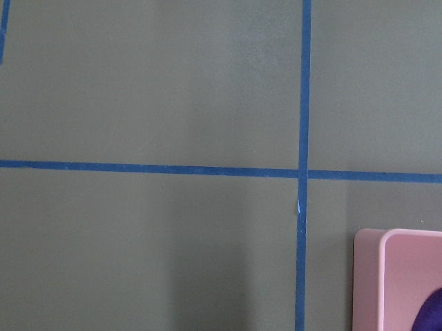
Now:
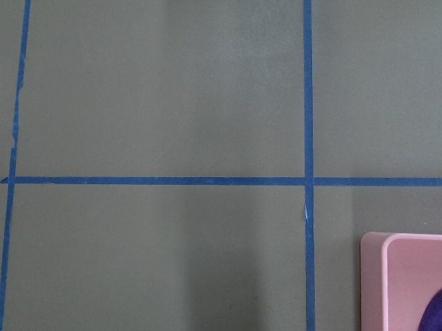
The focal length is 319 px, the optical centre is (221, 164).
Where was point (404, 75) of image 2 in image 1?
[405, 66]
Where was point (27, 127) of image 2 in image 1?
[5, 108]
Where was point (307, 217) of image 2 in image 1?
[300, 211]
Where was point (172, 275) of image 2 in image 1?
[155, 269]
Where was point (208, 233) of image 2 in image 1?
[194, 225]
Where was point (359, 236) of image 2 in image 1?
[353, 232]
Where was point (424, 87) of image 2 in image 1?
[425, 79]
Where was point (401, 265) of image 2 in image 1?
[396, 263]
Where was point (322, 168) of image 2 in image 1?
[316, 161]
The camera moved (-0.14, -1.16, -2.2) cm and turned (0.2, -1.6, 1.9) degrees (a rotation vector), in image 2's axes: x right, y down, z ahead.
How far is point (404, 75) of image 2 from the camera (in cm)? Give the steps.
Match in image 1: (405, 66)
Lens distortion: small
Corrected for the turn = (405, 66) rotated by (-0.2, 1.6, -1.9) degrees = (413, 59)
Shift in y = 59 - 75 = -16 px
Pixels from centre = 59 - 164 = -105 px
Depth = (focal length × move down - pixels from centre × move ahead) / shift = (319 × (-1.16) - (-105) × (-2.2)) / (-16) = (-370.04 - 231) / (-16) = -601.04 / (-16) = 37.6 cm
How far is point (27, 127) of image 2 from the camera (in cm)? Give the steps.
Match in image 1: (5, 108)
Lens distortion: small
Corrected for the turn = (5, 108) rotated by (-0.2, 1.6, -1.9) degrees = (16, 117)
Shift in x = 16 - 27 = -11 px
Pixels from centre = 16 - 221 = -205 px
Depth = (focal length × move right - pixels from centre × move ahead) / shift = (319 × (-0.14) - (-205) × (-2.2)) / (-11) = (-44.66 - 451) / (-11) = -495.66 / (-11) = 45.1 cm
